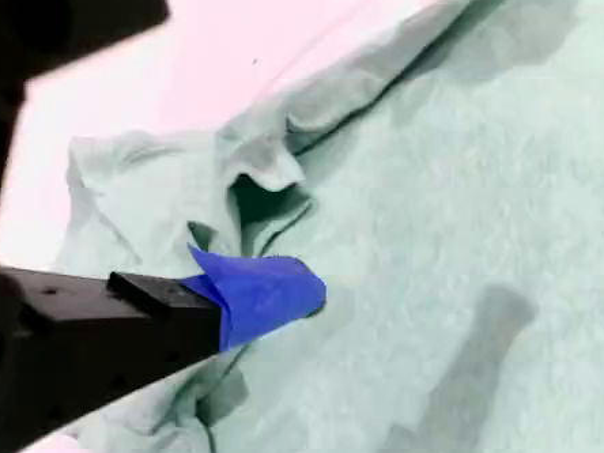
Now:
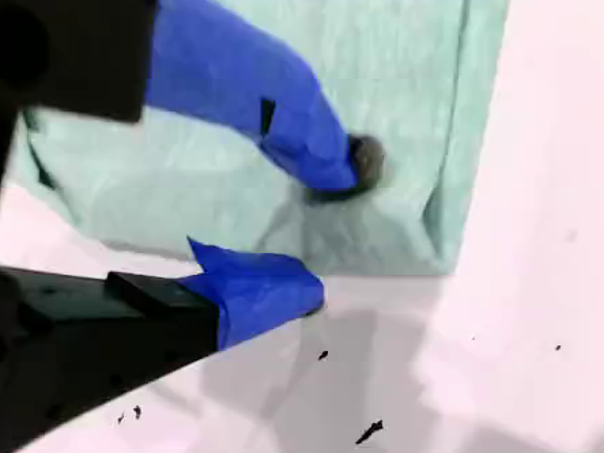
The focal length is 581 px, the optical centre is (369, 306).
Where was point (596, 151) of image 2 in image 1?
out of view
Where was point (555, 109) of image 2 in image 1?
out of view
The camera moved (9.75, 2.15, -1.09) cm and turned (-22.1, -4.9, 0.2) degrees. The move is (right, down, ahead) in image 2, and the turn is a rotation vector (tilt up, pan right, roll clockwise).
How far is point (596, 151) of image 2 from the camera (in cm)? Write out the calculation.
Same point in image 1: out of view, so can't triangulate
Depth ≈ 8.7 cm
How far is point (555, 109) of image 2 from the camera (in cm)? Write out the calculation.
Same point in image 1: out of view, so can't triangulate
Depth ≈ 9.1 cm
